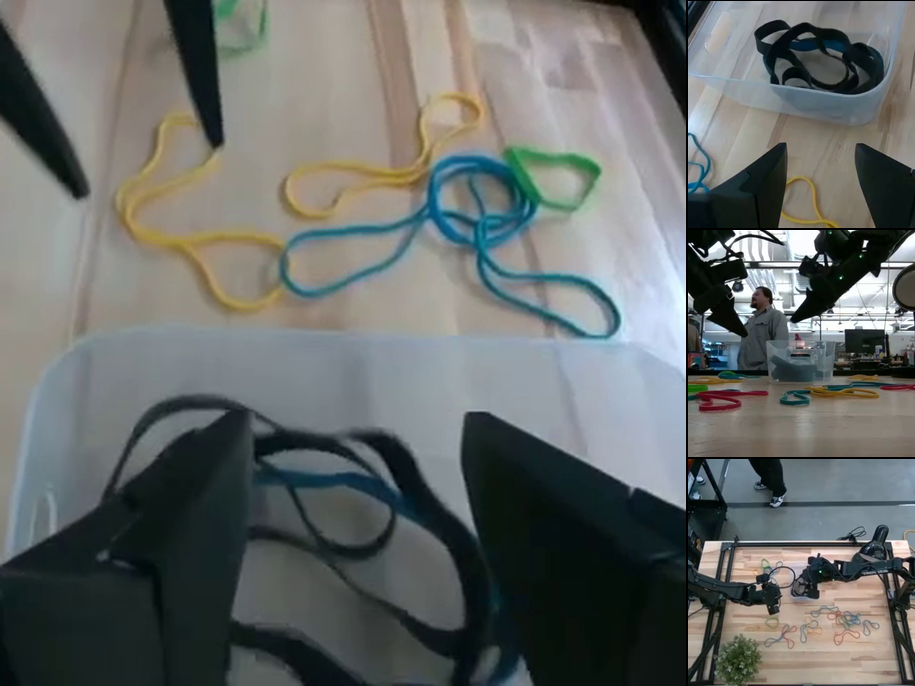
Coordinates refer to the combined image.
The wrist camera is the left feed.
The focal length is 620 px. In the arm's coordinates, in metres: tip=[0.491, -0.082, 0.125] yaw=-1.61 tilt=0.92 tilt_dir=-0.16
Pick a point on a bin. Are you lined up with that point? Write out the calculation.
Bin: at (336, 343)
Spot straight below the gripper: (284, 584)
Offset right in the image ≈ 0.020 m
Offset up in the image ≈ 0.100 m
Image right, in the arm's axes = (cos(yaw), sin(yaw)) = (cos(-1.61), sin(-1.61)) = (-0.039, -0.999)
Image up, in the arm's axes = (-sin(yaw), cos(yaw)) = (0.999, -0.039)
Move = offset right × image right + offset up × image up = 0.020 × (-0.039, -0.999) + 0.100 × (0.999, -0.039) = (0.099, -0.024) m
Goal = tip + move = (0.491, -0.082) + (0.099, -0.024) = (0.590, -0.106) m
Length of the move = √(0.099² + (-0.024)²) = 0.102 m
Lined up (within 0.02 m)? 0.102 ≥ 0.02, so no
